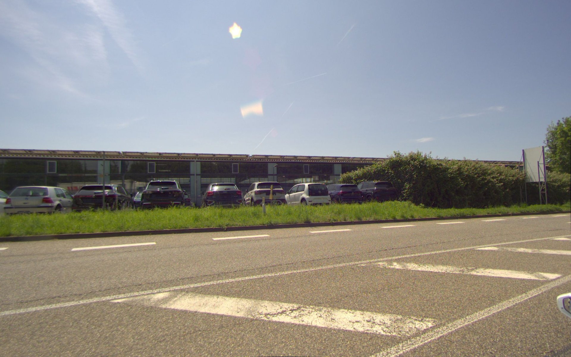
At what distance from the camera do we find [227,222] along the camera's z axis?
936cm

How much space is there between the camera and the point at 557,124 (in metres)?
26.8

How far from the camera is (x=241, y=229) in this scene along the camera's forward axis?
8.61m

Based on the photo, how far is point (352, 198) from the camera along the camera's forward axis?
15.7m

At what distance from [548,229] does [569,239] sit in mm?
2083

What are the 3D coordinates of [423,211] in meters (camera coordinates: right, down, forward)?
(6.17, 1.33, 13.32)

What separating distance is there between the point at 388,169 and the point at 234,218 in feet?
43.0

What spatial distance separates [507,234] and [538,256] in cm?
274

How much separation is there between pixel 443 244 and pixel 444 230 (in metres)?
2.37

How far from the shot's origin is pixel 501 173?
19.7 m

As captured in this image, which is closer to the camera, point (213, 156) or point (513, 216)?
point (513, 216)

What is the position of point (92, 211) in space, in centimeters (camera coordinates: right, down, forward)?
(-642, 96, 961)

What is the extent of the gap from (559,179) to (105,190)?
3099 cm

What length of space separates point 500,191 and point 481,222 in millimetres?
10900

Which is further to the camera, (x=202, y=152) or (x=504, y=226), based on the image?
(x=202, y=152)

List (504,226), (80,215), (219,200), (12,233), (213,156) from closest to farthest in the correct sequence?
1. (12,233)
2. (80,215)
3. (504,226)
4. (219,200)
5. (213,156)

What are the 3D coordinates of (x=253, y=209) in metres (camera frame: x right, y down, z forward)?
(-1.29, 1.05, 11.21)

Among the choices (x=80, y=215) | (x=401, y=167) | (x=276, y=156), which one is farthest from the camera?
(x=276, y=156)

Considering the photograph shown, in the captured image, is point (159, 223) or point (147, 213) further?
point (147, 213)

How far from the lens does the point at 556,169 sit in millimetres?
27242

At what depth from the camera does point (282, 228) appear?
8.84m

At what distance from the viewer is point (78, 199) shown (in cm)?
1168

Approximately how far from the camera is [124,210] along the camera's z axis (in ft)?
32.0
